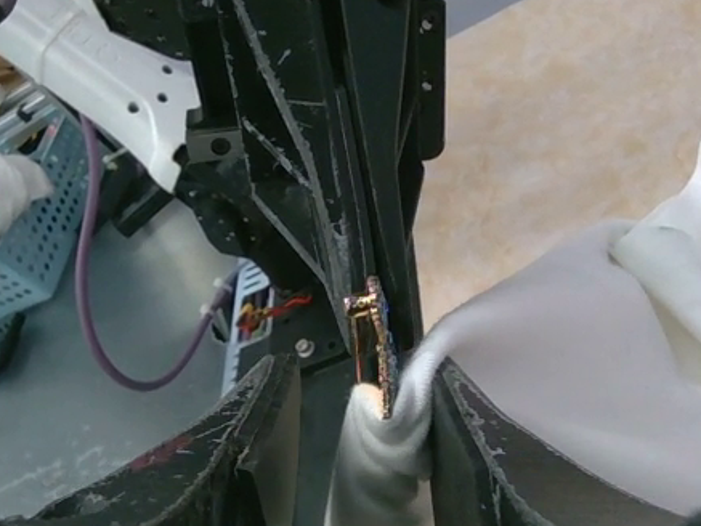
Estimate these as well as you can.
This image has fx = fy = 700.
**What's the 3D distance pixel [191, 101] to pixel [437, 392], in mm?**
372 mm

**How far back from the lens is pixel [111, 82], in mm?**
441 mm

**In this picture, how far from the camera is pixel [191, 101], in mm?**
450 mm

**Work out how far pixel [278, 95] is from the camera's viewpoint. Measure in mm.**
158 mm

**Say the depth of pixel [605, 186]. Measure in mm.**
460 mm

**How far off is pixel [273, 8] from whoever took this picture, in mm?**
157 mm

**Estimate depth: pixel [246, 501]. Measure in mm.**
80 mm

